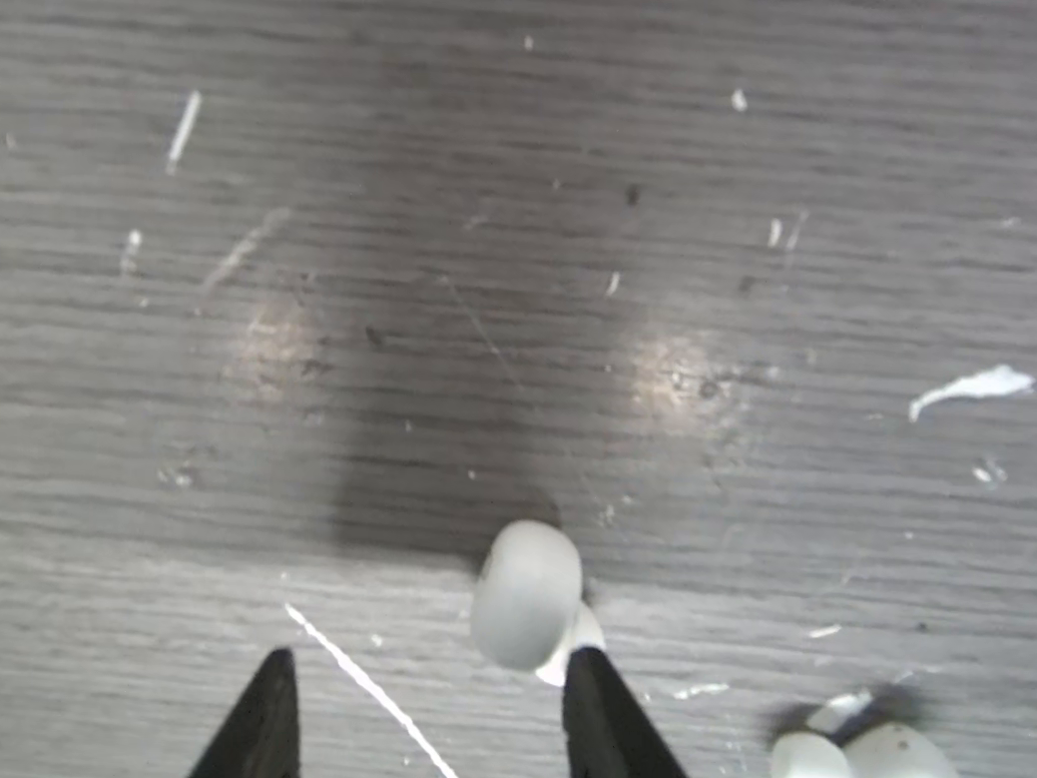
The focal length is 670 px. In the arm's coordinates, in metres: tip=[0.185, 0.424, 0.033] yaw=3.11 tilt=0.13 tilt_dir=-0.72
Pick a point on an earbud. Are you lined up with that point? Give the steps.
Earbud: at (527, 604)
Going straight down, the gripper lands at: (440, 583)
Gap right in the picture ~ 0.014 m
Gap up in the picture ~ 0.006 m, after correcting for the viewing angle (in raw pixels, the point is below the landing spot)
Picture right, in the arm's axes = (cos(yaw), sin(yaw)) = (cos(3.11), sin(3.11)) = (-1.000, 0.032)
Picture up, in the arm's axes = (-sin(yaw), cos(yaw)) = (-0.032, -1.000)
Move = gap right * picture right + gap up * picture up = 0.014 * (-1.000, 0.032) + 0.006 * (-0.032, -1.000) = (-0.014, -0.006) m
Goal = tip + move = (0.185, 0.424) + (-0.014, -0.006) = (0.171, 0.418) m
Length of the move = sqrt((-0.014)**2 + (-0.006)**2) = 0.015 m
Lined up (within 0.02 m)? 0.015 < 0.02, so yes
